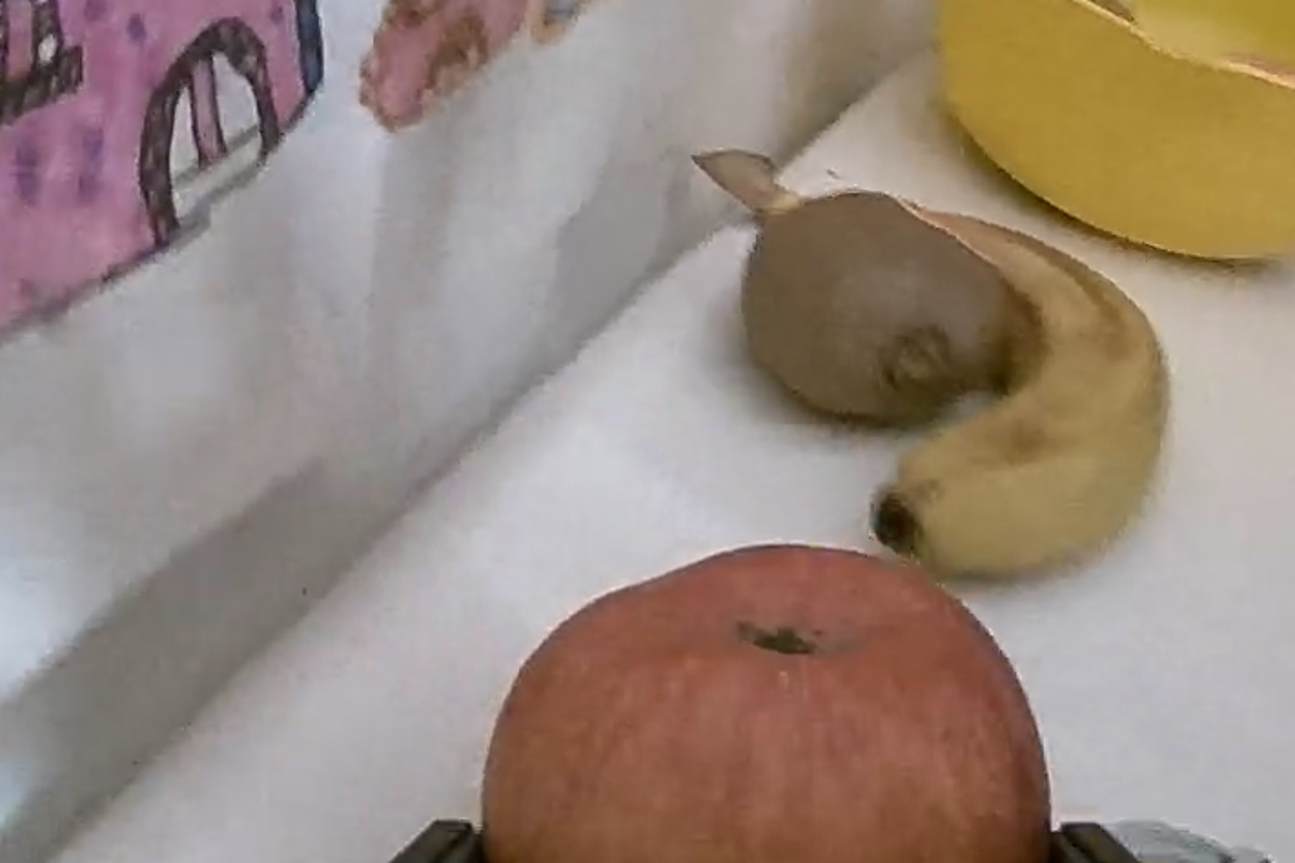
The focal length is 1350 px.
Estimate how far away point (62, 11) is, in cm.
11.9
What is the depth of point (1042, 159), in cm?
40.3
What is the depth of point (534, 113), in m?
0.234
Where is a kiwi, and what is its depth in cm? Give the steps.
Location: (867, 315)
Edges: (743, 282), (1016, 337)
Span in pixels = √((1016 − 743)² + (337 − 282)²) = 278 px
Physical span ≈ 6.0 cm
Depth = focal length × physical span / span in pixels = 1350 × 6.0 / 278 = 29.1 cm
